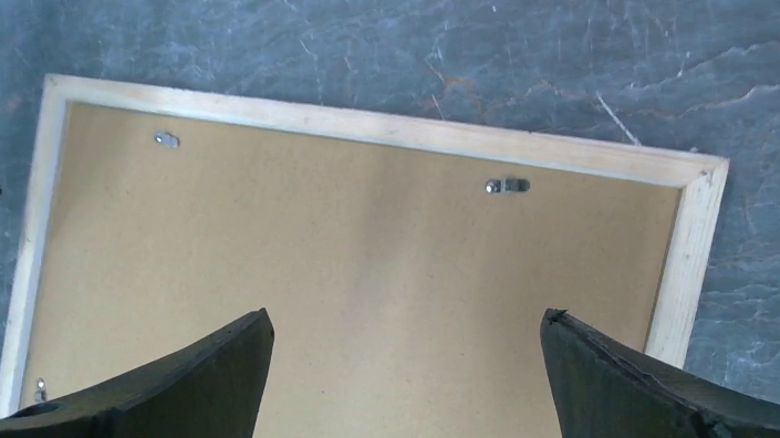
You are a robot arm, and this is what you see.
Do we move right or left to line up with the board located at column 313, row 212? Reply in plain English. Left, I think.
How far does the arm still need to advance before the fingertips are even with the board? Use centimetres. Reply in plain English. Something like 13.2 cm.
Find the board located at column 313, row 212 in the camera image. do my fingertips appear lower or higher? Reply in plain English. In the camera image, the fingertips appear lower than the board located at column 313, row 212.
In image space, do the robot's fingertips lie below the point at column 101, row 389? No.
